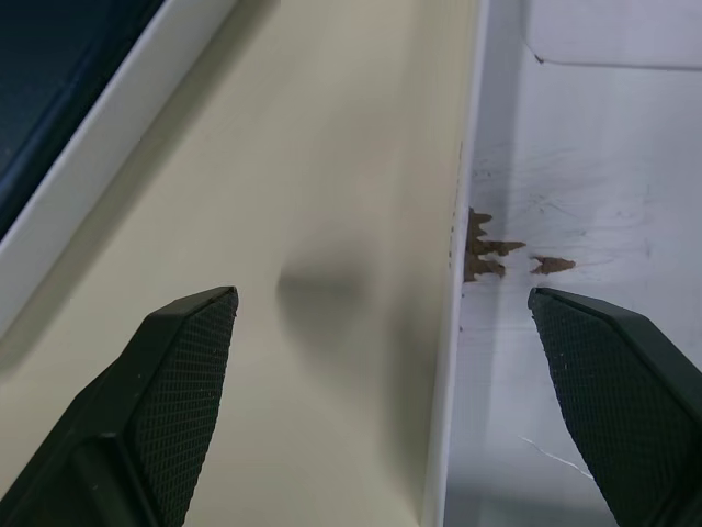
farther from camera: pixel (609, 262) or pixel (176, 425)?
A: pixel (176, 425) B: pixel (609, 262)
B: pixel (609, 262)
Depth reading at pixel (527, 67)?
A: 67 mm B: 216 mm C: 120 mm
C: 120 mm
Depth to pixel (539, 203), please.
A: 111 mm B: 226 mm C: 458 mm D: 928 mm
A: 111 mm
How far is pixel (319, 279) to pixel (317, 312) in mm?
9 mm
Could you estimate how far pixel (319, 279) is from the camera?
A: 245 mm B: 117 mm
B: 117 mm
